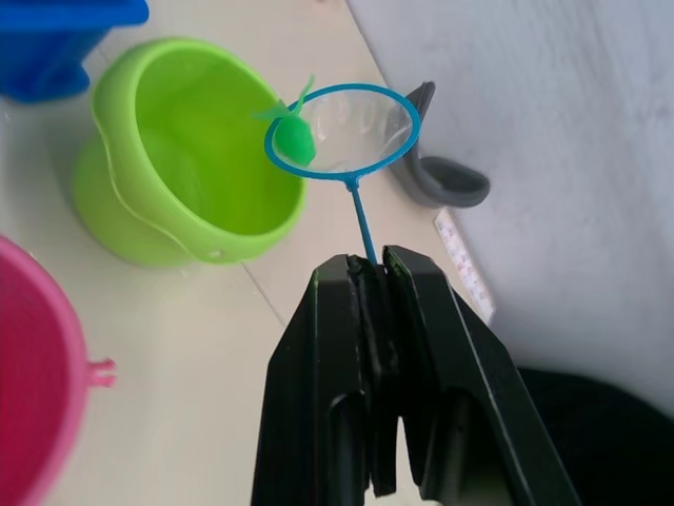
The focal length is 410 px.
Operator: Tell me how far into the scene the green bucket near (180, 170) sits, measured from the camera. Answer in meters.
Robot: about 0.288 m
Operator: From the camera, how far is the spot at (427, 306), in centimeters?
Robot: about 6.6 cm
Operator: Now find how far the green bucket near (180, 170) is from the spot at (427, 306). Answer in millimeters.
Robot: about 262 mm
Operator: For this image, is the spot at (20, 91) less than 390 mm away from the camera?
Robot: yes
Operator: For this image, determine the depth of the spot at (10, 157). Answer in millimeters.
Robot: about 230 mm
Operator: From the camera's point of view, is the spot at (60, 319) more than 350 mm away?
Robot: no
